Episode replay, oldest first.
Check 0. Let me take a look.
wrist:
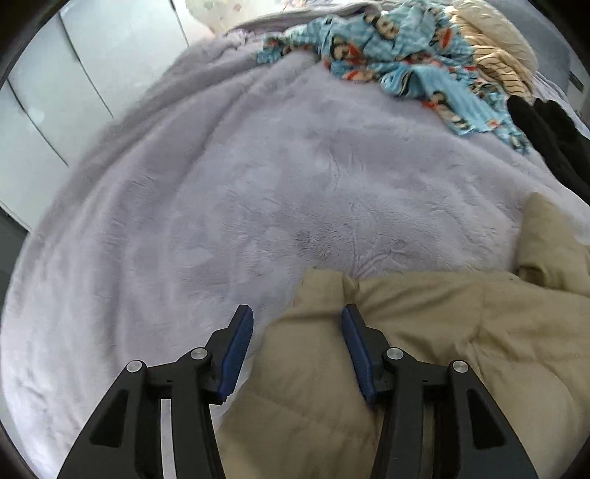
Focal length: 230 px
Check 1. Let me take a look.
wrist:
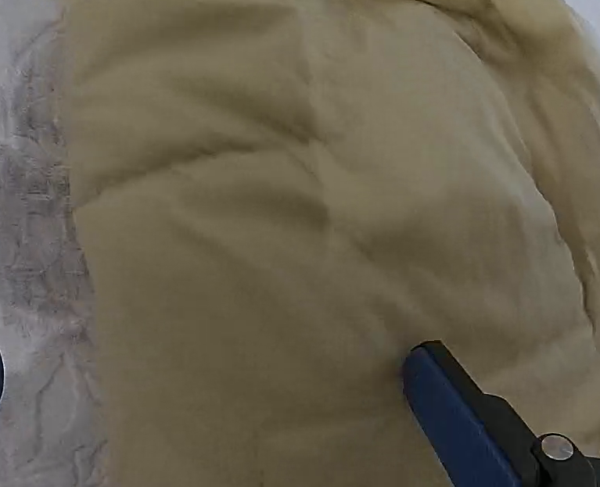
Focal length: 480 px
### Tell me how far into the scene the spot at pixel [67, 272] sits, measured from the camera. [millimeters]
184 mm

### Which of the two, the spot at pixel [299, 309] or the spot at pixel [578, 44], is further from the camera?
the spot at pixel [578, 44]

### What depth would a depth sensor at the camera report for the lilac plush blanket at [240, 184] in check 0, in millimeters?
186 mm

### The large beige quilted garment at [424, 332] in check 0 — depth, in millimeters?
99 mm

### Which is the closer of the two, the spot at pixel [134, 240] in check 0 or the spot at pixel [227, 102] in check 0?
the spot at pixel [134, 240] in check 0

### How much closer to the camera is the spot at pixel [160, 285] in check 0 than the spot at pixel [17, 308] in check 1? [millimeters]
24 mm

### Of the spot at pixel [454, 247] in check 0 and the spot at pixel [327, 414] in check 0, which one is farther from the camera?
the spot at pixel [454, 247] in check 0

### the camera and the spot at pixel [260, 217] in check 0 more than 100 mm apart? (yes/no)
yes

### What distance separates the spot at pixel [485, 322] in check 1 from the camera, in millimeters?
142 mm

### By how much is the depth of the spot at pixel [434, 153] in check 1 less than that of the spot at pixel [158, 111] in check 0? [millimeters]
126 mm

